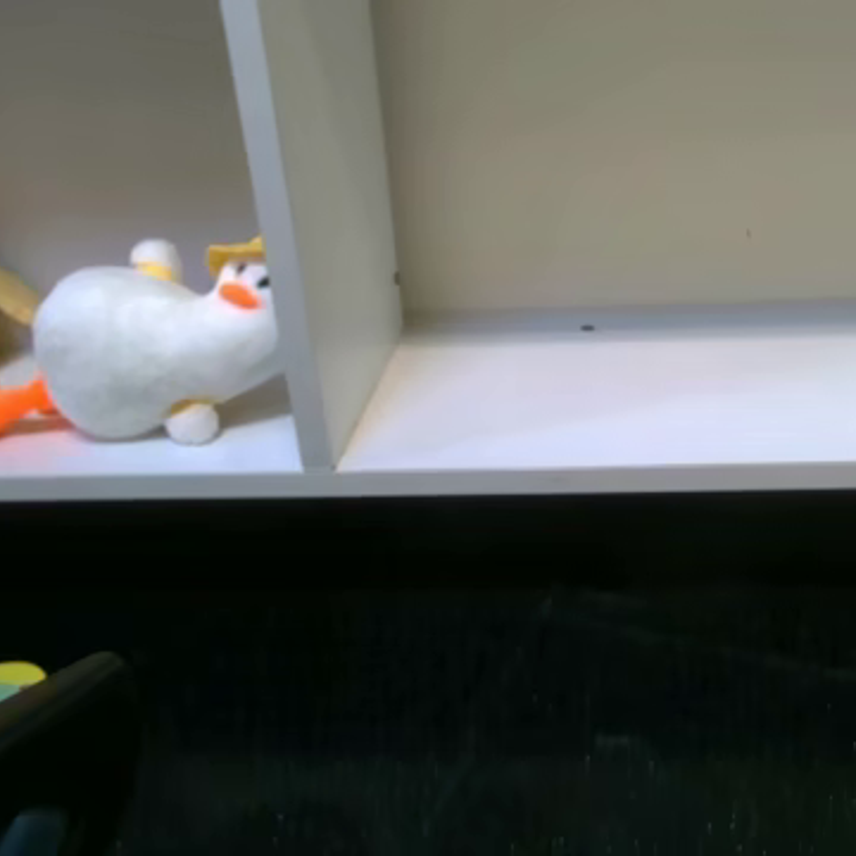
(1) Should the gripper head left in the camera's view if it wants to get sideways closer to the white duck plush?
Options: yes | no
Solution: yes
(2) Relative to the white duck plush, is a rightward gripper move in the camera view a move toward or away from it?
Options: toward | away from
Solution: away from
